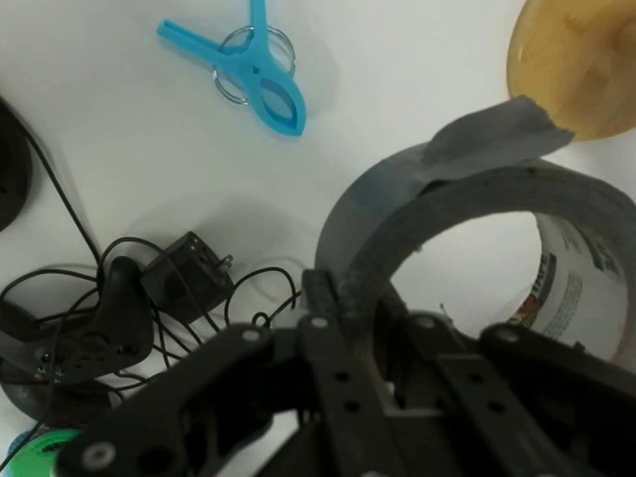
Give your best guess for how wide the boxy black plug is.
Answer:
~7 cm
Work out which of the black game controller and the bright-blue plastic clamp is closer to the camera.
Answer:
the bright-blue plastic clamp
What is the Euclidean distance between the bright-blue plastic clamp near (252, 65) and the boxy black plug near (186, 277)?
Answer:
~17 cm
